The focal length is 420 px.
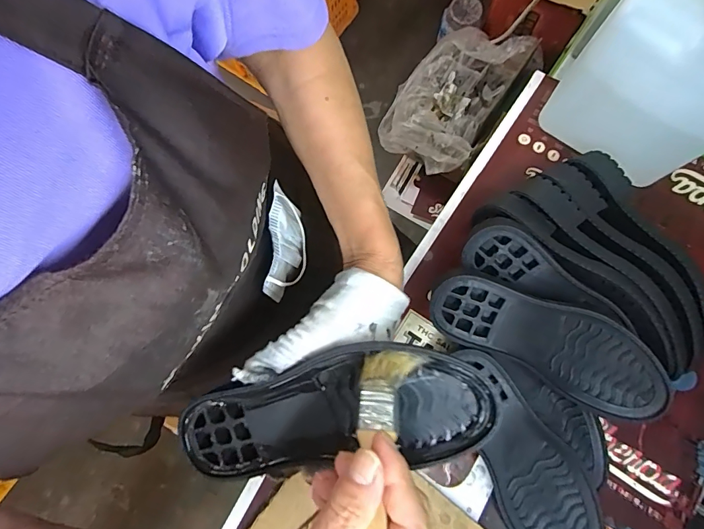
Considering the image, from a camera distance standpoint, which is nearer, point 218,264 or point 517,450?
point 218,264

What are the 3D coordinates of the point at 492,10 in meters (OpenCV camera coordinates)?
(0.368, -0.664, 1.101)

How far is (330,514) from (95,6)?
225 millimetres

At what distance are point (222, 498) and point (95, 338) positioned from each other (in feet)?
3.63

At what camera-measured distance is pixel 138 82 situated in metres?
0.17

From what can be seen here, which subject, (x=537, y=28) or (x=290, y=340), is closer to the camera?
(x=290, y=340)

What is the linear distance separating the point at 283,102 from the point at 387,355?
0.21 m

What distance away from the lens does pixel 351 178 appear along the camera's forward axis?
305 millimetres

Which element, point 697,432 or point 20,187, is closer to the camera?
point 20,187

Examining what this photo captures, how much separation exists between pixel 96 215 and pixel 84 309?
0.138 feet

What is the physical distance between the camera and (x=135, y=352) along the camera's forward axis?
19.9cm

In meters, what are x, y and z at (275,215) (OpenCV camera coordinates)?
(-0.063, -0.040, 0.344)

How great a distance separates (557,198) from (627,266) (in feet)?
0.26

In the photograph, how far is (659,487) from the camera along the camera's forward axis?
1.229 feet

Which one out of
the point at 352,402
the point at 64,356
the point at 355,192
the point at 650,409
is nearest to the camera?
the point at 64,356

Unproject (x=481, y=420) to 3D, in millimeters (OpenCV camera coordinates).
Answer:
(75, 91, 245)

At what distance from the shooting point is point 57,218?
0.586 feet

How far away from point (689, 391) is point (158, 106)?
0.48 metres

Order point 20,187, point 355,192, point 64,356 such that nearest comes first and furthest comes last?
point 20,187
point 64,356
point 355,192

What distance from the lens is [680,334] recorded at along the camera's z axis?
335 mm

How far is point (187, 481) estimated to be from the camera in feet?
3.66

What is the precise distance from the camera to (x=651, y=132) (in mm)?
341

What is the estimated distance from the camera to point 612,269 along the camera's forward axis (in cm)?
34.1
